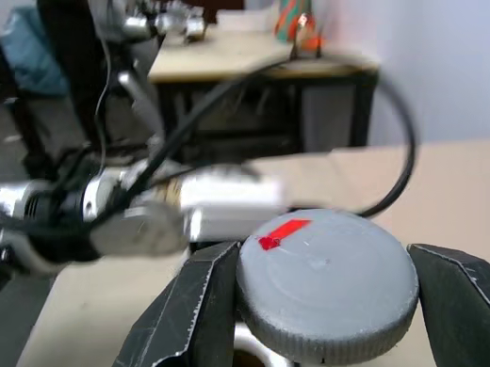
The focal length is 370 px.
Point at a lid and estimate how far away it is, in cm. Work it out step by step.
Pixel: (325, 285)
Endpoints: (237, 287), (418, 287)
Size in pixels = 418 - 237 = 181 px
Real size: about 4.5 cm
Distance = focal length * real size / size in pixels = 370 * 4.5 / 181 = 9.2 cm
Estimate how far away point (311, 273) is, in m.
0.10
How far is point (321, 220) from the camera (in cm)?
11.3
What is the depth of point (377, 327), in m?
0.08
